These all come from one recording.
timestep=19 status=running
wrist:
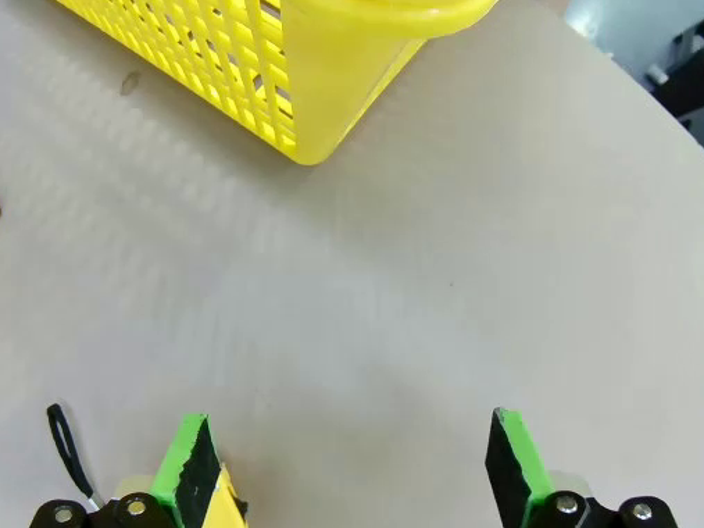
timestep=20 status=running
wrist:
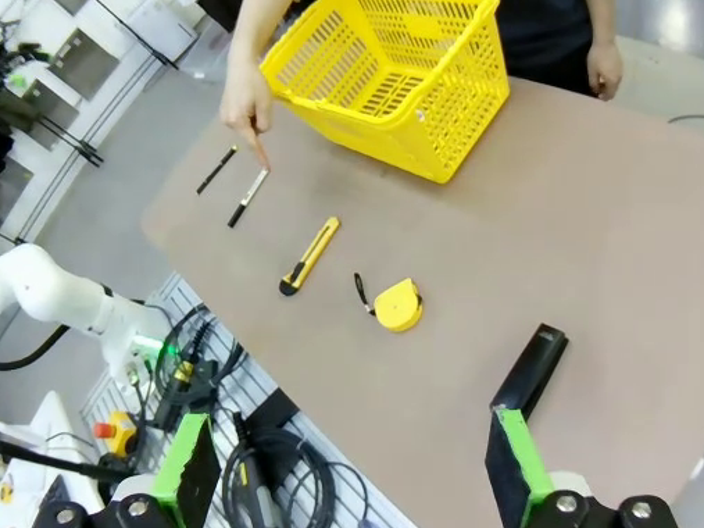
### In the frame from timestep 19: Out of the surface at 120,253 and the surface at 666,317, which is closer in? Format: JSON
{"result": "surface at 120,253"}

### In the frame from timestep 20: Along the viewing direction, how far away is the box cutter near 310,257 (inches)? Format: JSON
{"result_in": 30.7}

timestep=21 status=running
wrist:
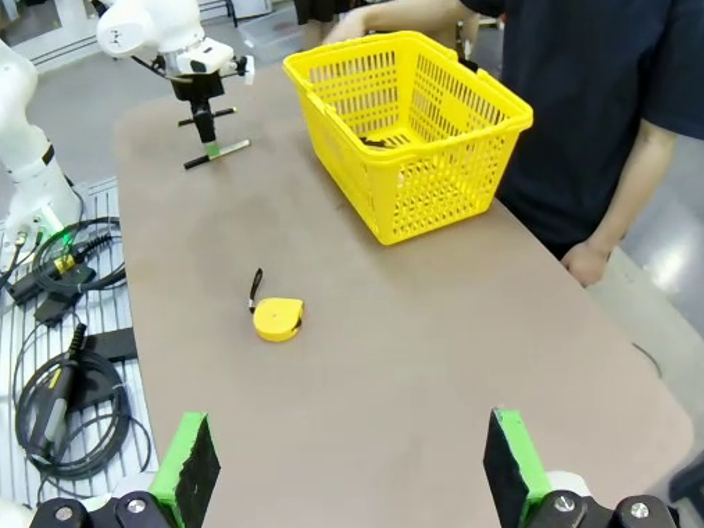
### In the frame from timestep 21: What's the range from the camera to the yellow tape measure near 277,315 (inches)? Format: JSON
{"result_in": 24.9}

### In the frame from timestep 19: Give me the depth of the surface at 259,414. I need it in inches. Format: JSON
{"result_in": 9.5}

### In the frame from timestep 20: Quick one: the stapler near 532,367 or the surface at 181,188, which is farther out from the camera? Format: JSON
{"result": "surface at 181,188"}

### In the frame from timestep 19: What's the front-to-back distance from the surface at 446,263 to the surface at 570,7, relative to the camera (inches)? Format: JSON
{"result_in": 50.8}

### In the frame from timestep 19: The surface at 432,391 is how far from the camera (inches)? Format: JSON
{"result_in": 10.1}

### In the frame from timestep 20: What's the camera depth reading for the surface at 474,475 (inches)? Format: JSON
{"result_in": 20.3}

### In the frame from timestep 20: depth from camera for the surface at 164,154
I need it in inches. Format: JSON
{"result_in": 125.0}

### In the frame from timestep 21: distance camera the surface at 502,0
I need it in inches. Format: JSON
{"result_in": 32.2}

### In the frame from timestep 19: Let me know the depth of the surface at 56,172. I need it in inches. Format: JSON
{"result_in": 9.8}

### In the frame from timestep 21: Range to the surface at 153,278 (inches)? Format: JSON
{"result_in": 28.4}

